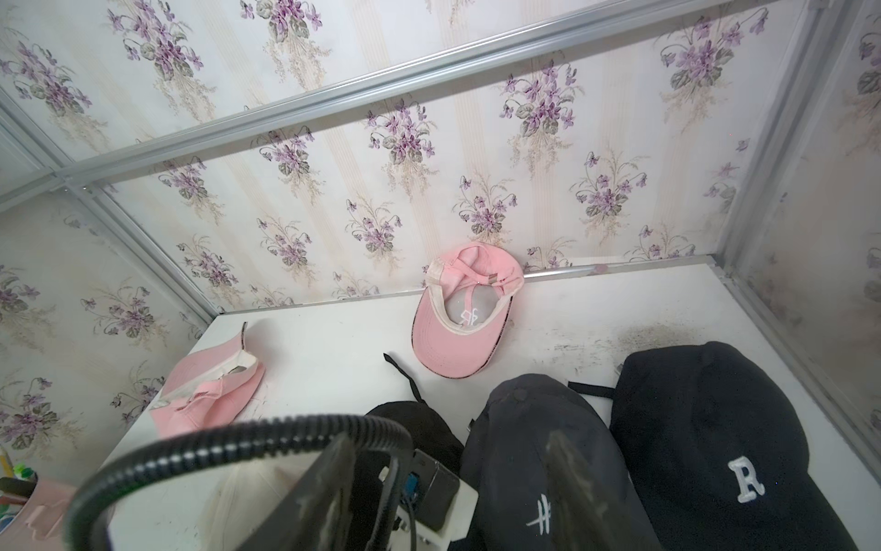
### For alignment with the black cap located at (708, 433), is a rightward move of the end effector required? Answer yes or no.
yes

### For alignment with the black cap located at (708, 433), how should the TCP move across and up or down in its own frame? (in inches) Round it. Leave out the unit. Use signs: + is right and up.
[10, -7]

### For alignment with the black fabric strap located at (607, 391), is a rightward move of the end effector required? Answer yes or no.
yes

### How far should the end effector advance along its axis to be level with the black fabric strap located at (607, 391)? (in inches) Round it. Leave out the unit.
10

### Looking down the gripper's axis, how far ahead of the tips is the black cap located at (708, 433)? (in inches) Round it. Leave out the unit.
6

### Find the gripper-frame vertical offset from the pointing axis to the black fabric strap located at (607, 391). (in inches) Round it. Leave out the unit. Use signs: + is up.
-10

